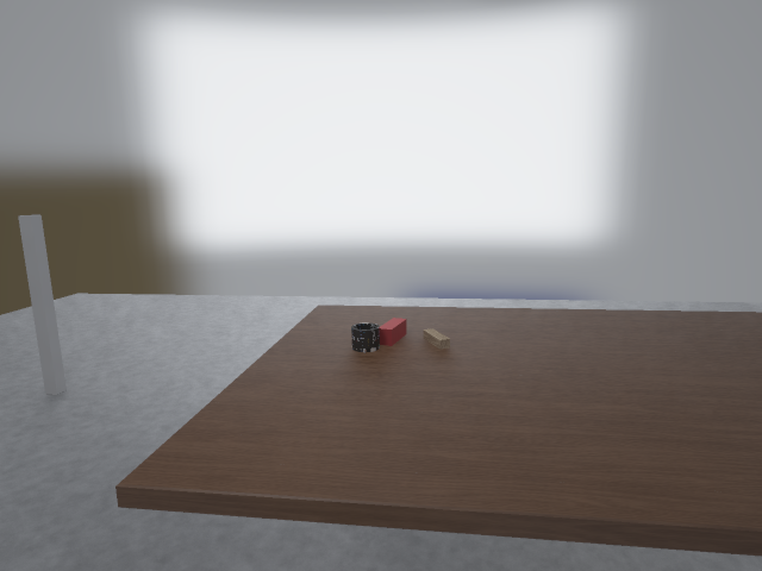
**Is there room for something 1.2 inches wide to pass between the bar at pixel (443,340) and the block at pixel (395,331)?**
Yes

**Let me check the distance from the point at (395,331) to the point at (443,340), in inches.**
4.2

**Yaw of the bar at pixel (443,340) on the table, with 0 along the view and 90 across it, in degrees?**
19

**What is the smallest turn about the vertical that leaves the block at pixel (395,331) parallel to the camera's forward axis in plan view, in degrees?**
23

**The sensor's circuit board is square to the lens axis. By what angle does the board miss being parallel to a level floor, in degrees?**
79

